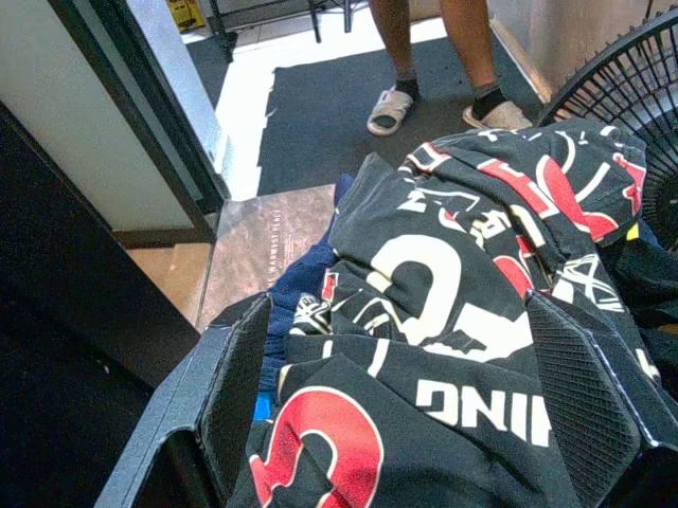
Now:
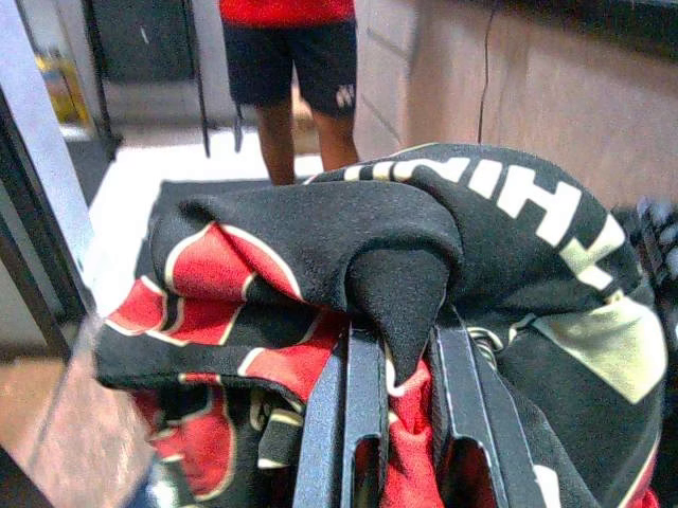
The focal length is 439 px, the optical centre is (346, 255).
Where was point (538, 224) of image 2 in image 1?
out of view
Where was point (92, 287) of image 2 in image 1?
[224, 176]
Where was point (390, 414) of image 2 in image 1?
out of view
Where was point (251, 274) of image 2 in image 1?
out of view
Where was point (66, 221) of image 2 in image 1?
[192, 114]
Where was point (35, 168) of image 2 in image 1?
[156, 61]
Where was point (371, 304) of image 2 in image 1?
out of view
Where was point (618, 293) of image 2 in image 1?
out of view
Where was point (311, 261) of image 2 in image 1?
out of view
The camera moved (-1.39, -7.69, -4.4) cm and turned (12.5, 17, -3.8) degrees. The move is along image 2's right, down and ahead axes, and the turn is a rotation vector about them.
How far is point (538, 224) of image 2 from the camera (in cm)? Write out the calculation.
In image 1: out of view, so can't triangulate
Depth ≈ 9.3 cm
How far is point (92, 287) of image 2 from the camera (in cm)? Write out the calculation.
In image 1: (224, 176)
Lens distortion: small
Corrected for the turn = (224, 176) rotated by (-12.5, -17, 3.8) degrees = (73, 256)
Disparity in y = 256 - 287 = -31 px
Pixels from centre = 256 - 255 = 1 px
Depth = (focal length * move down - pixels from centre * move ahead) / disparity = (439 * (-7.69) - 1 * (-4.4)) / (-31) = (-3375.91 - (-4.4)) / (-31) = -3371.51 / (-31) = 108.8 cm
